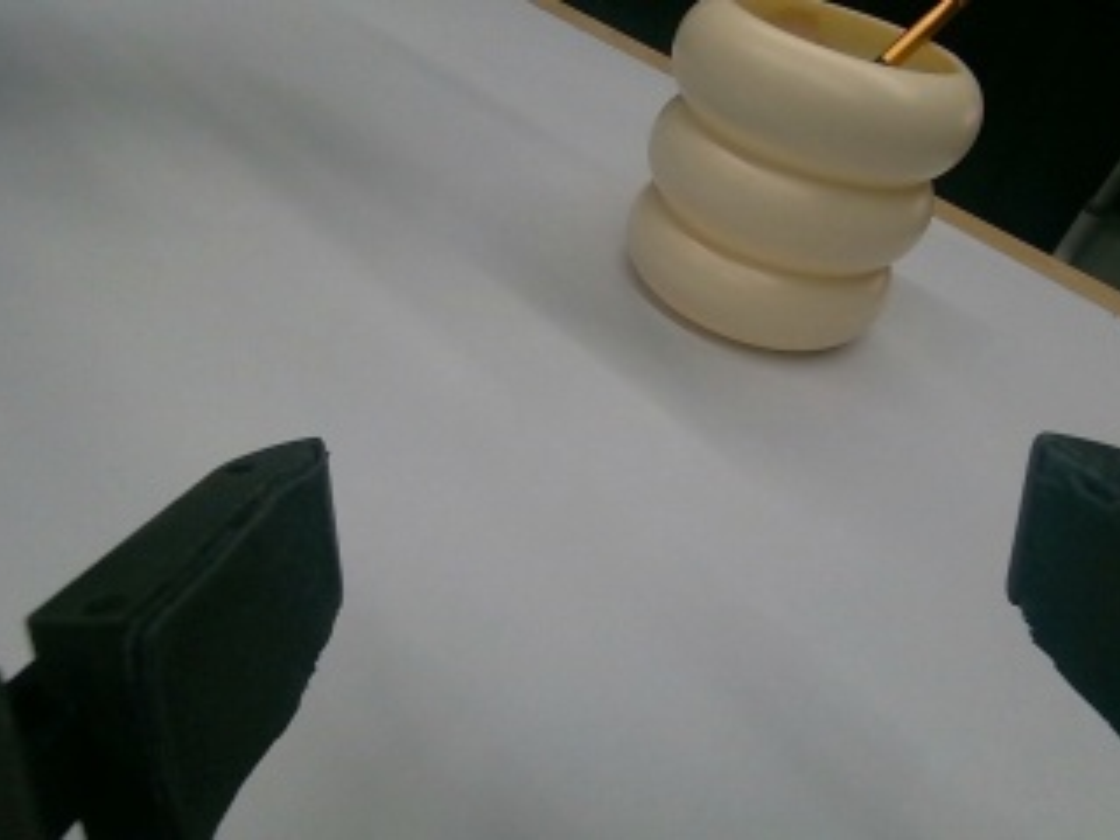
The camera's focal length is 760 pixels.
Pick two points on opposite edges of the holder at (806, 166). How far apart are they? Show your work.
Real size ~ 9.7 cm
Edges: (652, 138), (933, 211)
Size in pixels = sqrt((933 - 652)**2 + (211 - 138)**2) = 290 px
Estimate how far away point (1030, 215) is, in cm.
158.3
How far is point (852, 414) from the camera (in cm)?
26.0
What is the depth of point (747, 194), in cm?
23.8
